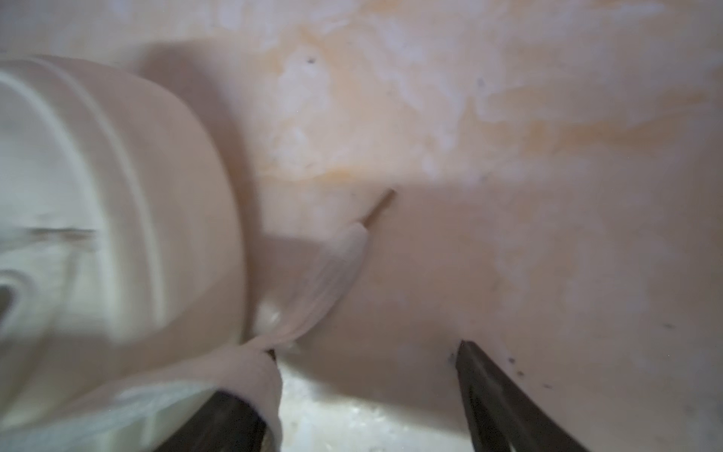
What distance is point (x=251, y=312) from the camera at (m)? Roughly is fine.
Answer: Approx. 0.12 m
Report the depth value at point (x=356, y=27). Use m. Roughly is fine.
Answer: Approx. 0.11 m
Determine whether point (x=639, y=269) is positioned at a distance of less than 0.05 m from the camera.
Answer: No
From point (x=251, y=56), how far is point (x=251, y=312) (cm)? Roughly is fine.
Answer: Approx. 11 cm
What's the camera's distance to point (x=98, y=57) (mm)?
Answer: Approx. 134 mm
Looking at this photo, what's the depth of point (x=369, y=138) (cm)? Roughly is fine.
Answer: Approx. 11 cm
